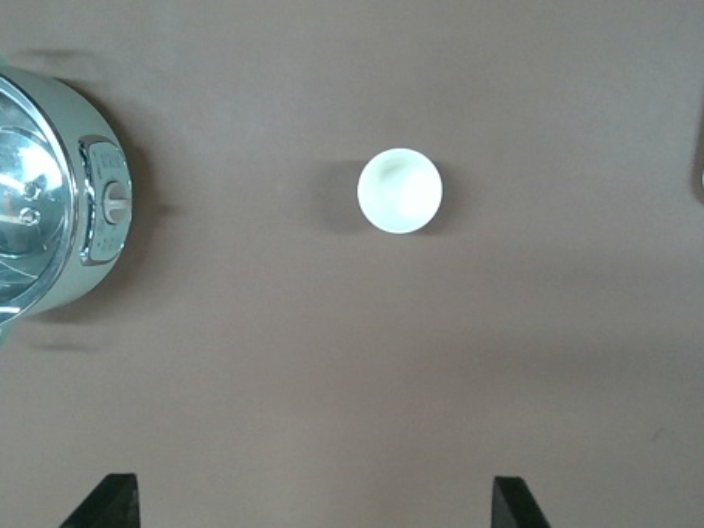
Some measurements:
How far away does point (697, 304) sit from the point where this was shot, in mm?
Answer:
~636 millimeters.
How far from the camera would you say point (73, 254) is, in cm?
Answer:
~54.0 centimeters.
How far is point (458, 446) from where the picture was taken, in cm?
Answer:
~67.2 centimeters.
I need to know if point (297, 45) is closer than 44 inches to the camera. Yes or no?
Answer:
Yes.
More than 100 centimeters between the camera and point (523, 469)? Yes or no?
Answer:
No.
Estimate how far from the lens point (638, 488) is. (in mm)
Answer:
~668 millimeters.
